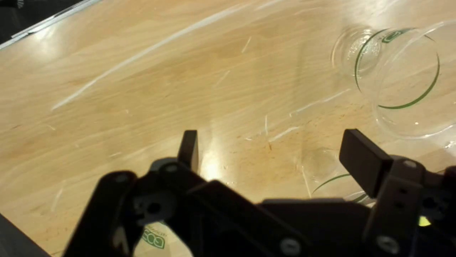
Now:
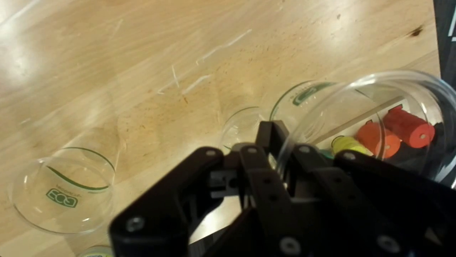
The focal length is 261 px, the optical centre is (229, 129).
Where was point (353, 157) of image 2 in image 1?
on the gripper
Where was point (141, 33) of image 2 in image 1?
[244, 84]
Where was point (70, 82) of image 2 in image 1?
[166, 123]
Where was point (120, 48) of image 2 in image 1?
[221, 96]
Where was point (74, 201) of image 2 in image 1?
[162, 241]
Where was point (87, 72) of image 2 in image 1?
[184, 115]
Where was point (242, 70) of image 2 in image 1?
[331, 125]
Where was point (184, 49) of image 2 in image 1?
[281, 102]
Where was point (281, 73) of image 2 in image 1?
[368, 130]
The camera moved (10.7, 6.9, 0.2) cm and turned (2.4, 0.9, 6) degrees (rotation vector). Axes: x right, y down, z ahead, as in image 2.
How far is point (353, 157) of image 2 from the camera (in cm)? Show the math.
Same point in image 1: it moves with the camera, so can't triangulate
Depth by eye ≈ 11.9 cm
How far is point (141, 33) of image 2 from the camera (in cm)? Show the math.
Same point in image 1: (244, 84)
Lens distortion: small
Corrected for the turn = (244, 84) rotated by (-2.4, -0.9, -6) degrees = (236, 94)
Shift in x = 236 − 141 = 95 px
Pixels from centre = 236 − 229 = 7 px
Depth = (focal length × move right − pixels from centre × move ahead) ÷ shift = (261 × 10.7 − 7 × 0.2) ÷ 95 = (2792.7 − 1.4) ÷ 95 = 2791.3 ÷ 95 = 29.4 cm
